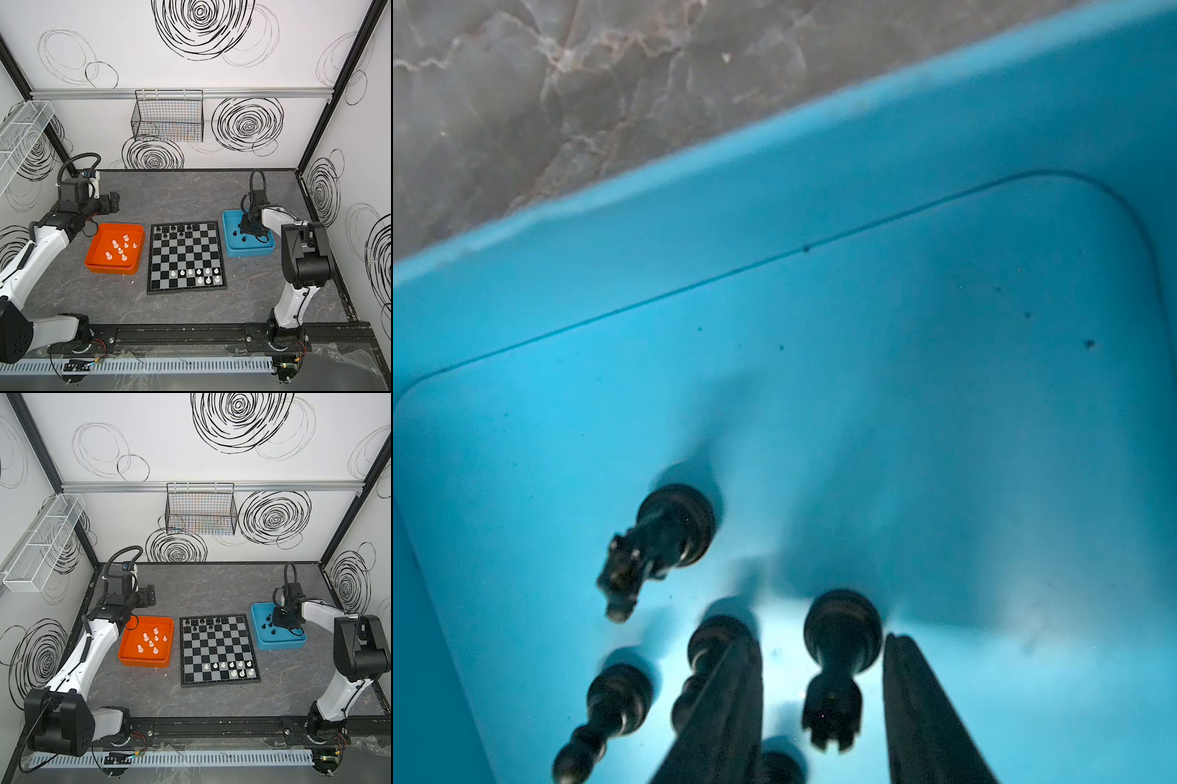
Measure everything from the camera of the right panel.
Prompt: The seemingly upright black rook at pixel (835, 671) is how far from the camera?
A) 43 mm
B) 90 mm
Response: B)

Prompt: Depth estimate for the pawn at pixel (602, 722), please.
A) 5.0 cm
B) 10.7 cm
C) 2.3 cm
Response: B)

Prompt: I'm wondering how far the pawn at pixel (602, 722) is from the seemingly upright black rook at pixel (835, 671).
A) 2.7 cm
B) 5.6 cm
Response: B)

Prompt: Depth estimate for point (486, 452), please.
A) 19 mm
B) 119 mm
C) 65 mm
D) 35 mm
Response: B)

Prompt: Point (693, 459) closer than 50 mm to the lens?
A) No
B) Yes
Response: A)

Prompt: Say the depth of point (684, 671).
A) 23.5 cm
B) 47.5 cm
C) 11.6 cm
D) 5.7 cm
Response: C)

